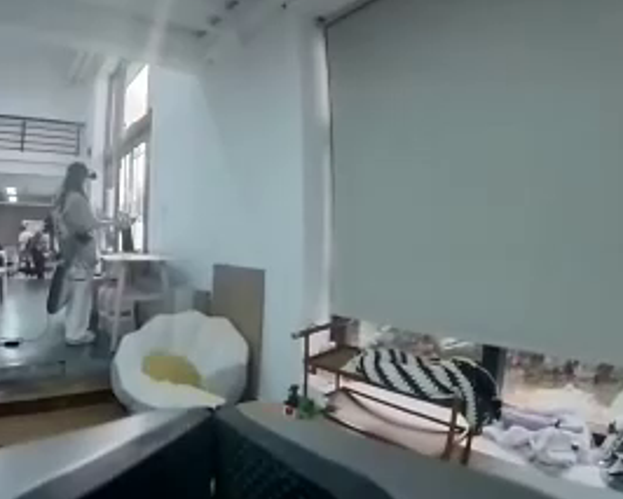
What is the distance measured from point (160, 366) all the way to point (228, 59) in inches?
90.76

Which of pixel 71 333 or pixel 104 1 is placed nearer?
pixel 104 1

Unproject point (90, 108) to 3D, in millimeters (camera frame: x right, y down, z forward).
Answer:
(-3622, -2415, 4923)

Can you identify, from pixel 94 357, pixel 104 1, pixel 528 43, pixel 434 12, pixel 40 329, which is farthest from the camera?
pixel 40 329

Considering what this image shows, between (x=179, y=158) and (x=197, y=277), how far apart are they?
1180 mm

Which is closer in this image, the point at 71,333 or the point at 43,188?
the point at 71,333

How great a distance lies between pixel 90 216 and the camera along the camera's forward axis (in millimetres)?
2473

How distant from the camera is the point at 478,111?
1.482 m

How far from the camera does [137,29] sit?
2.189 metres

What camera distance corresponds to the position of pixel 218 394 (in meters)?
1.956

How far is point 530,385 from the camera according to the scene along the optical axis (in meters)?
1.543

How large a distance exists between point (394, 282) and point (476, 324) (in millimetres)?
447

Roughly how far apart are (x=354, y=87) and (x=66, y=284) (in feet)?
8.529

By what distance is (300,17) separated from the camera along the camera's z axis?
77.80 inches

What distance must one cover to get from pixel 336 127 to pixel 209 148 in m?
1.155

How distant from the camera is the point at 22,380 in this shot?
1.780 meters

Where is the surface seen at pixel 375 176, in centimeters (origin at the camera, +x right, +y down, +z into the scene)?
(34.4, -37.7, 188.1)

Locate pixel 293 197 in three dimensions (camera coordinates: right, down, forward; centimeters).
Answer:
(-9.6, -29.4, 202.8)

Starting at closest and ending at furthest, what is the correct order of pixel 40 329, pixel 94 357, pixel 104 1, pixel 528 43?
pixel 528 43 → pixel 104 1 → pixel 94 357 → pixel 40 329

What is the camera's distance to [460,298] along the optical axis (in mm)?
1579

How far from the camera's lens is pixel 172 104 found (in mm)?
3219

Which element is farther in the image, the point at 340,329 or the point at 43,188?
the point at 43,188

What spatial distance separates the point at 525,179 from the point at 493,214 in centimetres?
19.2
